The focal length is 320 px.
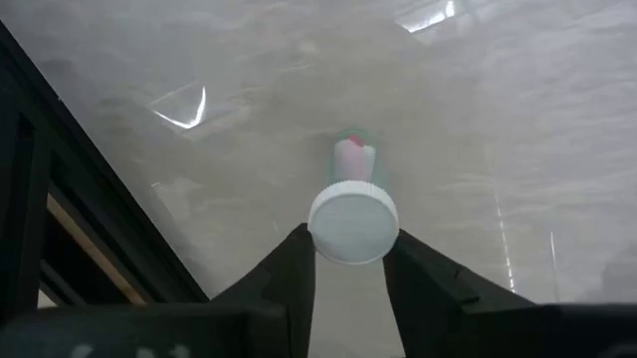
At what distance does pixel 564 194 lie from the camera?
0.500 ft

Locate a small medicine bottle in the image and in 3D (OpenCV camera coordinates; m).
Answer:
(352,214), at (0.009, 0.009, 0.088)

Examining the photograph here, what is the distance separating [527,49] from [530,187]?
0.064 metres

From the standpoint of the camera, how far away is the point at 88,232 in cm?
15.9

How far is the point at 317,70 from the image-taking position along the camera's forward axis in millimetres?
133

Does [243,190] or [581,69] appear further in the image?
[243,190]

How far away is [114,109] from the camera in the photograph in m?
0.147

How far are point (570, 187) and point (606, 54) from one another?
0.194ft

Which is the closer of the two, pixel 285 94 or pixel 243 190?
pixel 285 94

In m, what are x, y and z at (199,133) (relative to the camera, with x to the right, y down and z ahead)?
(-0.057, -0.023, 0.150)

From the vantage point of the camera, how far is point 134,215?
0.550 feet

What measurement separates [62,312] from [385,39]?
0.126 meters

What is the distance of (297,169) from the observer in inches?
6.14

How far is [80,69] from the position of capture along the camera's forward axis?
13.9cm

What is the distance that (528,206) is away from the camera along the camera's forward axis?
0.157 m

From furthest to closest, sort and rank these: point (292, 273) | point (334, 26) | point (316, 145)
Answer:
1. point (316, 145)
2. point (334, 26)
3. point (292, 273)

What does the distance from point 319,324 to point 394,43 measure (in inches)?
6.77

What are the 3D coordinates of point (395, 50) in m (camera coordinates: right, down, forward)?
(0.029, -0.052, 0.127)
